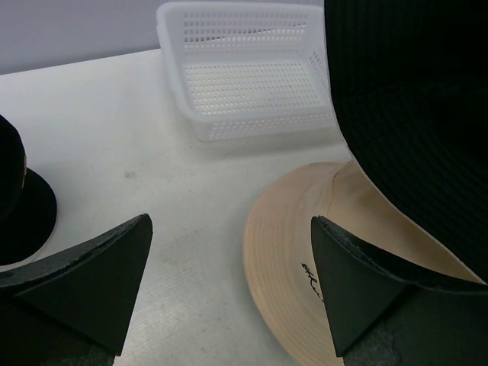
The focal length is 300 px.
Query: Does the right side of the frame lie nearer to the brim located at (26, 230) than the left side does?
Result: No
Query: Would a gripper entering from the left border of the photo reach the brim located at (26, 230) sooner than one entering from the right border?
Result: Yes
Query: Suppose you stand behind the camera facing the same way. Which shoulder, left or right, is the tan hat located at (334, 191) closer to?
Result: Right
